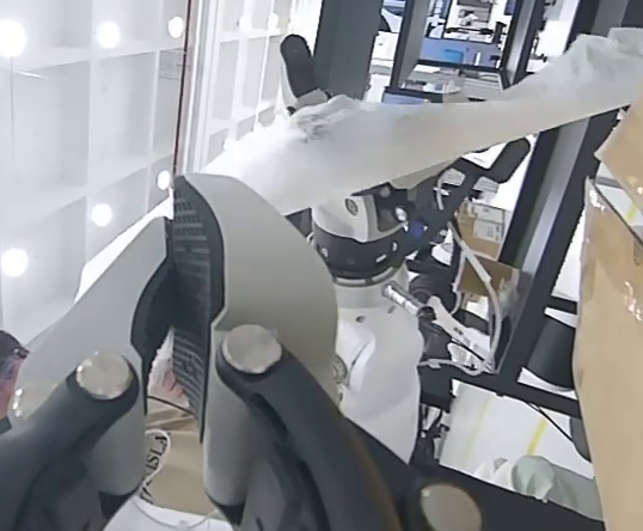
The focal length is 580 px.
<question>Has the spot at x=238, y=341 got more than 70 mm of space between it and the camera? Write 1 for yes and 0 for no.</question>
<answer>1</answer>
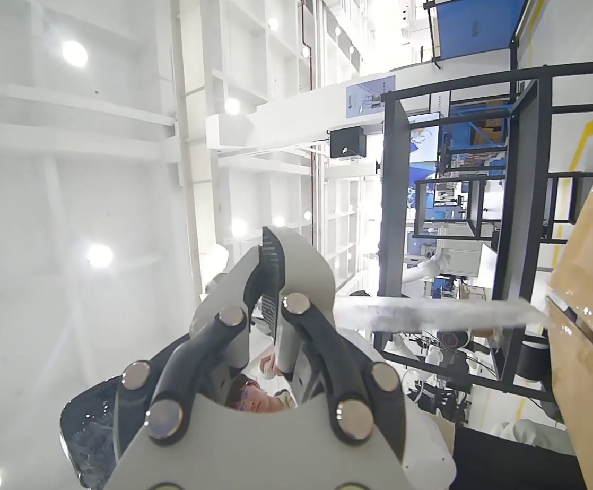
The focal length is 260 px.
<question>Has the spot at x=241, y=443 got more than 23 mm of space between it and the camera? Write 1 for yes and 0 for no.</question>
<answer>1</answer>
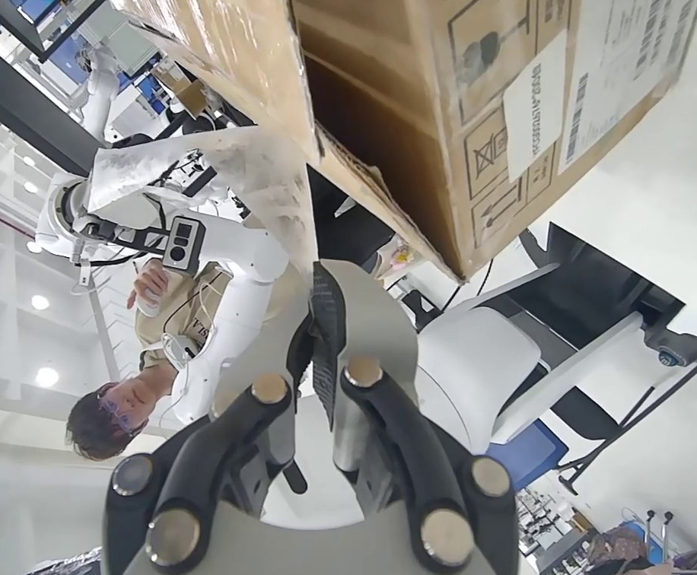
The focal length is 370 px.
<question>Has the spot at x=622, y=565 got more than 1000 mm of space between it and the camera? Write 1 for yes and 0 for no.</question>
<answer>1</answer>
